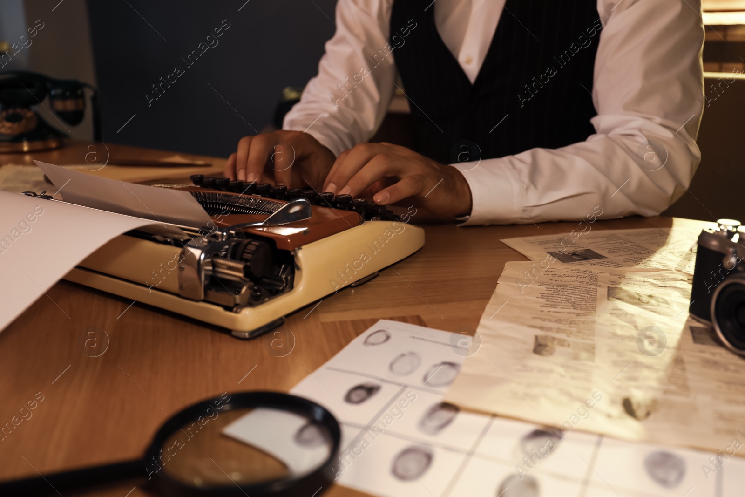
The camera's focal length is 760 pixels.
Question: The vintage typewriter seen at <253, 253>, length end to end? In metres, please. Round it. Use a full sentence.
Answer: At its longest, the vintage typewriter seen at <253, 253> measures roughly 0.35 m.

